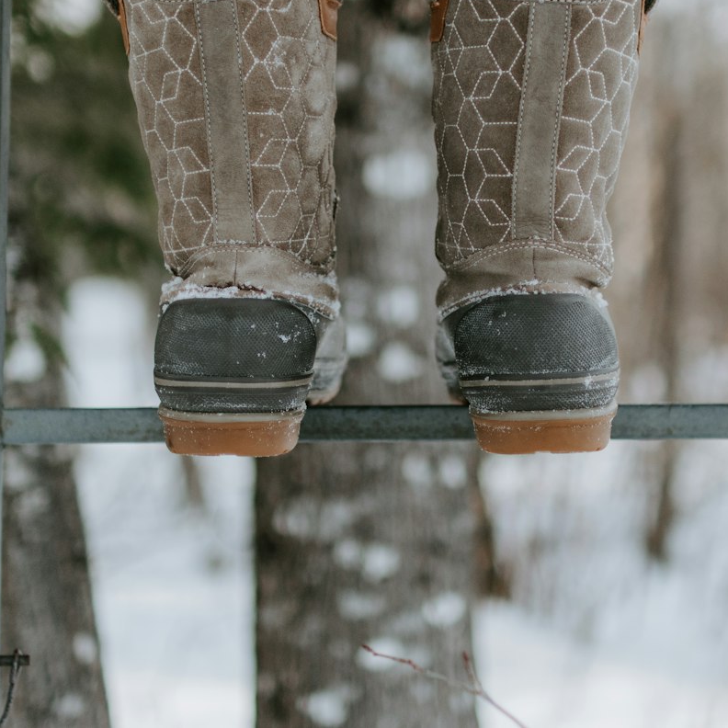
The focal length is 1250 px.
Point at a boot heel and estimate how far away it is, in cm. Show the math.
Location: (543, 431)
Opposite edges: (475, 434), (612, 428)
Size in pixels = sqrt((612 - 475)**2 + (434 - 428)**2) = 137 px
Real size ~ 7.0 cm
Distance = focal length * real size / size in pixels = 1250 * 7.0 / 137 = 63.9 cm
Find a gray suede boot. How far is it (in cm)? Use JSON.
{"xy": [239, 199], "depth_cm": 65.1}
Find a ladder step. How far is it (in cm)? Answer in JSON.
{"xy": [408, 423], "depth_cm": 70.4}
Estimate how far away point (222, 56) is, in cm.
63.8
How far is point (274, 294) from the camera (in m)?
0.656
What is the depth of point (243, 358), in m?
0.636
